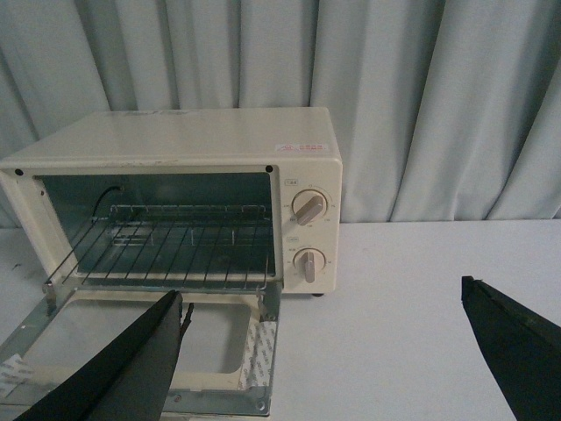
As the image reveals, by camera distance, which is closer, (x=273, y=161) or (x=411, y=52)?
(x=273, y=161)

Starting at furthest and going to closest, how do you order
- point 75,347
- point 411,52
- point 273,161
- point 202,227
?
point 202,227 → point 411,52 → point 75,347 → point 273,161

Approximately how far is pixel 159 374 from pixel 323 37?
1.392 ft

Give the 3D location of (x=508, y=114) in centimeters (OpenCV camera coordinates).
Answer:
(31.2, -13.7, 47.3)

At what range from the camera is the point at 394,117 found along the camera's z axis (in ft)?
1.570

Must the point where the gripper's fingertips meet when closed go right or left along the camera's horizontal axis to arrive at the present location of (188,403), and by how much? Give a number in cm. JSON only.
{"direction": "left", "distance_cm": 8.1}

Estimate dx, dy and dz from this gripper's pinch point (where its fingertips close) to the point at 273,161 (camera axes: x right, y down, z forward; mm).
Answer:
(-15, -71, 220)

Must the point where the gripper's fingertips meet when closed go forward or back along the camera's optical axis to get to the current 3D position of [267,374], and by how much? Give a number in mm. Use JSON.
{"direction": "forward", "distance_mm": 204}

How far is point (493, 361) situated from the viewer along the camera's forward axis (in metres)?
0.088

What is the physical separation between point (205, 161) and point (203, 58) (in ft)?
0.611

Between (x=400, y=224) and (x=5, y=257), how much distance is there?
0.605 m

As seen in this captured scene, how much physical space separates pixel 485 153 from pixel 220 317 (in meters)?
0.435

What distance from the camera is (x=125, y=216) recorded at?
0.507 metres

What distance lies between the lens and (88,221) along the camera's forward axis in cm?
46.3

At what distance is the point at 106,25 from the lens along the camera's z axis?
439 millimetres

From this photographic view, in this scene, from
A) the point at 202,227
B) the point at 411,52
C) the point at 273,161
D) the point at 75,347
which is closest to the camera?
the point at 273,161

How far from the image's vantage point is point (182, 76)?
1.499ft

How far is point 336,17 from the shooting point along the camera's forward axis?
40.4cm

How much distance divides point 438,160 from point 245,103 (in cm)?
28.7

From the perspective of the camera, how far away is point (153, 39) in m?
0.435

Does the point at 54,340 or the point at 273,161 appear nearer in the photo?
the point at 273,161

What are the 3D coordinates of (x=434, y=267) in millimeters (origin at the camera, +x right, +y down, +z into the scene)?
(214, 73, 484)

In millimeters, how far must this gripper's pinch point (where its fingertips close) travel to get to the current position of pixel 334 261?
275

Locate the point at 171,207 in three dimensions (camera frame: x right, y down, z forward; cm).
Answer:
(-16.2, -1.1, 51.7)

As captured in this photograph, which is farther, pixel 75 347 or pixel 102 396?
pixel 75 347

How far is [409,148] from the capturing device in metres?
0.504

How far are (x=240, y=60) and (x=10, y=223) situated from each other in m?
0.467
